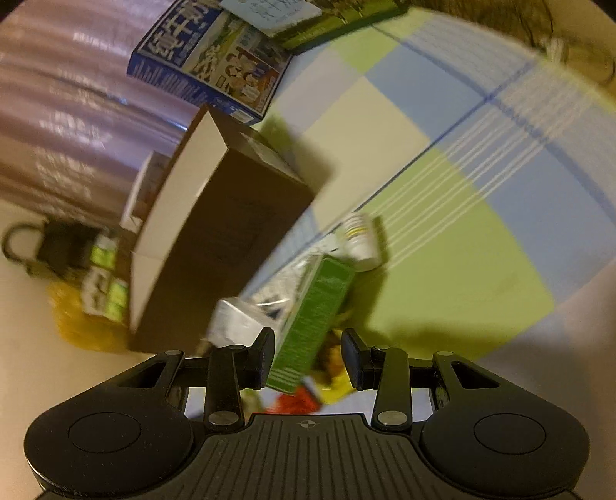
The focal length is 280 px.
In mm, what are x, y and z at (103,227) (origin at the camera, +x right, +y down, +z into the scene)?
(-1479, -278, 1691)

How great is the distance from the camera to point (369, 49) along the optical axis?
1.059ft

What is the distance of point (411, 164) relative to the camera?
0.792ft

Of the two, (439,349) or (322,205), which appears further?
(322,205)

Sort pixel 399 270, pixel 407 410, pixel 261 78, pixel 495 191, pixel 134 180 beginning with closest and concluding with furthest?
pixel 407 410 < pixel 495 191 < pixel 399 270 < pixel 261 78 < pixel 134 180

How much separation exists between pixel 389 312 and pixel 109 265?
1.634 m

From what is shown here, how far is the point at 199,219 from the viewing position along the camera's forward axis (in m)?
0.278

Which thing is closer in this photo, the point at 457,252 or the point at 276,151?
the point at 457,252

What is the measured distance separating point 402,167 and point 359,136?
78 millimetres

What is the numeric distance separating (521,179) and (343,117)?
231 mm

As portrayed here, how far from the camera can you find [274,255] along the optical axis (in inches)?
13.84

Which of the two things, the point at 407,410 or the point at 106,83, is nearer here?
the point at 407,410

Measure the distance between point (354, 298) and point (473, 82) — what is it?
24.4 centimetres

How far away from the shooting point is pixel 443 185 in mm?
214

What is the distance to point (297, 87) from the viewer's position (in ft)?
1.418

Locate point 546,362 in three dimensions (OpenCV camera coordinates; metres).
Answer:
(0.149, 0.060, 0.126)

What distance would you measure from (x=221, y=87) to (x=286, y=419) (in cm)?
52.0

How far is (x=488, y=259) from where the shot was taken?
17.4 centimetres

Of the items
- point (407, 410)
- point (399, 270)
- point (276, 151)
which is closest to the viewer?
point (407, 410)

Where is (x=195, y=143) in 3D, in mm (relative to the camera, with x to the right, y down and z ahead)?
(-191, -209, 432)

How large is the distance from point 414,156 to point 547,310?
6.94 inches

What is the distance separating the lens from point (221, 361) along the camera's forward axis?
0.282 feet

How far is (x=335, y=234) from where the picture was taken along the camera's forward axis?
289 mm
